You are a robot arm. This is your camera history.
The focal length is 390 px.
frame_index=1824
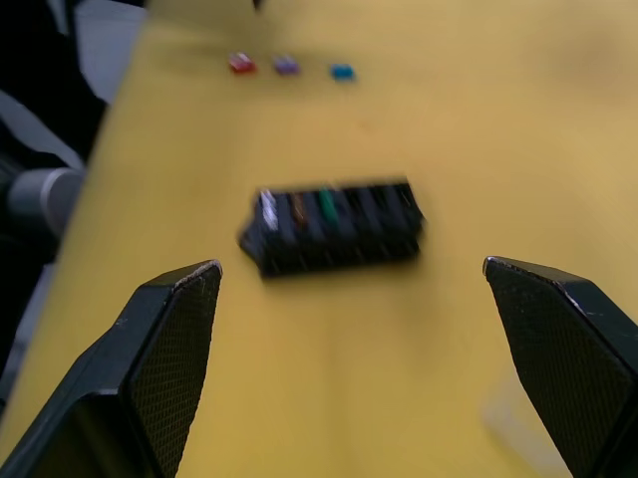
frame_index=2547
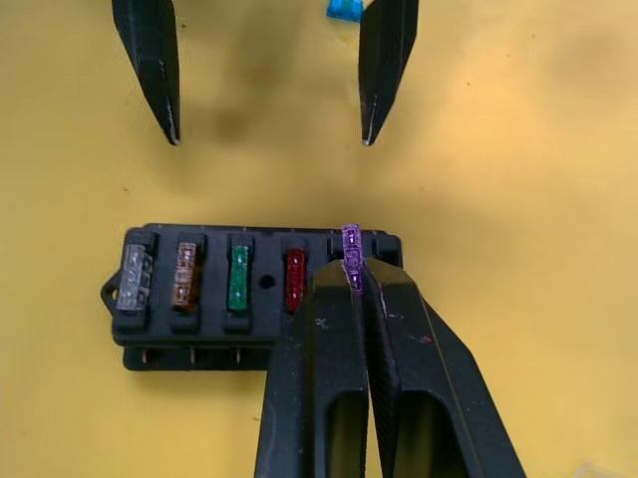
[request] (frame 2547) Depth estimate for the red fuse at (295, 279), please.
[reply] 4.6 in or so.
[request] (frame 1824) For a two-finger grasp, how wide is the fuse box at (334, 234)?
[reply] Probably around 1.8 in.
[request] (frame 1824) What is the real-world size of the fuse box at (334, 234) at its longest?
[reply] It's 4.1 in long.
